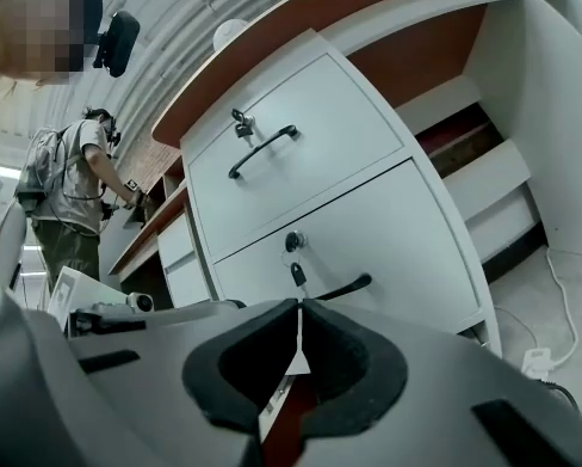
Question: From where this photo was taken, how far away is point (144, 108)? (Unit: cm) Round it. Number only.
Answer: 146

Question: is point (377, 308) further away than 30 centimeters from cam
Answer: no

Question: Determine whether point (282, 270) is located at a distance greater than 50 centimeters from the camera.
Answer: no

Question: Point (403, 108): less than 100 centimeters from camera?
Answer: yes

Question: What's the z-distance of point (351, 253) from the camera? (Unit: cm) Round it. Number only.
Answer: 18

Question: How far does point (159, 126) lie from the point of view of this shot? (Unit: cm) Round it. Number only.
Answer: 26

